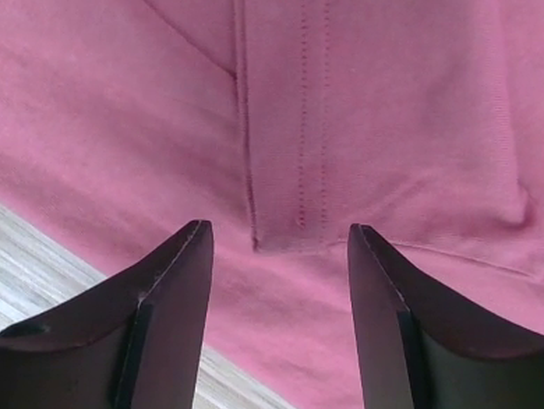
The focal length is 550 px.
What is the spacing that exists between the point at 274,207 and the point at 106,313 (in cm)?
9.2

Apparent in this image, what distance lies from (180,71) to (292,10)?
0.037m

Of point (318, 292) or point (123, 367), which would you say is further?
point (318, 292)

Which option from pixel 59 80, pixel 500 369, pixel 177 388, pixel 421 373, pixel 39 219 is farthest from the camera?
pixel 39 219

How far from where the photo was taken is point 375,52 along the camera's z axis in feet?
0.510

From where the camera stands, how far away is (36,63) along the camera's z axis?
155mm

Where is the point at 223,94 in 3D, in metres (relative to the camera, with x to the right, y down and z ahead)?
(-0.014, -0.033, 0.160)

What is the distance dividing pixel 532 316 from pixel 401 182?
76mm

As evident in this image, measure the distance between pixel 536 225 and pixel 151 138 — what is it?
123 mm

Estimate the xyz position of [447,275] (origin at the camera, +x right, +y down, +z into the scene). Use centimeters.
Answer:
(6.1, 2.4, 18.9)

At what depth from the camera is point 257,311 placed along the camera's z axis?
0.196 m

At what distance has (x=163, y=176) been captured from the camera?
172 mm

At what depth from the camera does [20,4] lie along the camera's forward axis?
0.148m

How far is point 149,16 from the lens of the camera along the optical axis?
0.490ft

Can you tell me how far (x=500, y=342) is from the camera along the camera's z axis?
2.72 inches

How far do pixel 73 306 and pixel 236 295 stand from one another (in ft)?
0.353

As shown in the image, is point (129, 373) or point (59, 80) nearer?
point (129, 373)

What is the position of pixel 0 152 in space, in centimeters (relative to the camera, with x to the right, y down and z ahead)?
(-8.3, -1.6, 16.7)

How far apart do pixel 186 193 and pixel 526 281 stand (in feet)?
0.402

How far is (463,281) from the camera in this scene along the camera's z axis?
0.625 feet

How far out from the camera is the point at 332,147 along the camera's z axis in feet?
0.550

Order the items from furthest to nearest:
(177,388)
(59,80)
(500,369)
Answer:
(59,80) → (177,388) → (500,369)

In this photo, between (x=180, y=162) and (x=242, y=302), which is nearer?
(x=180, y=162)
